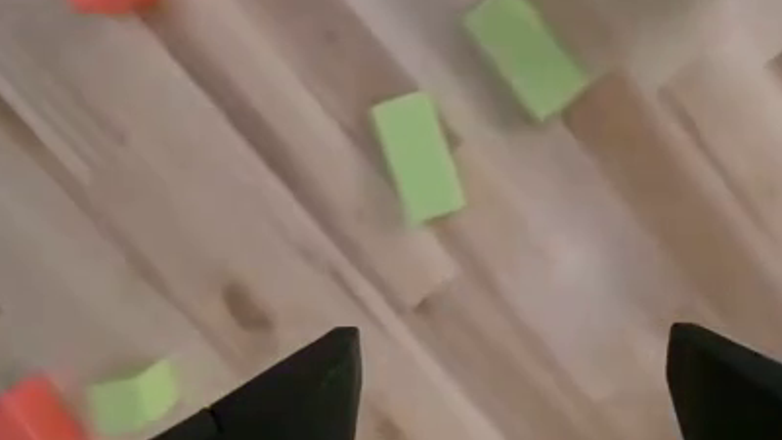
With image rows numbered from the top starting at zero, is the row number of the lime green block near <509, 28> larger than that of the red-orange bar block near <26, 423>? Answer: no
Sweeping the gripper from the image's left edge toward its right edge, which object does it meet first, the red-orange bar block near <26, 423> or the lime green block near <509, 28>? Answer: the red-orange bar block
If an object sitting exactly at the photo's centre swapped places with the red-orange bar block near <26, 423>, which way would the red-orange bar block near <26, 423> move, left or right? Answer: right
